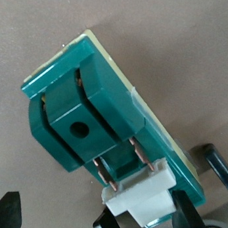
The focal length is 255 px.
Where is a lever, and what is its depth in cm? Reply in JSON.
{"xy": [140, 196], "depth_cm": 13.0}
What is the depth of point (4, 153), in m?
0.172
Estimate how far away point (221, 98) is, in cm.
15.3
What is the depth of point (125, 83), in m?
0.137
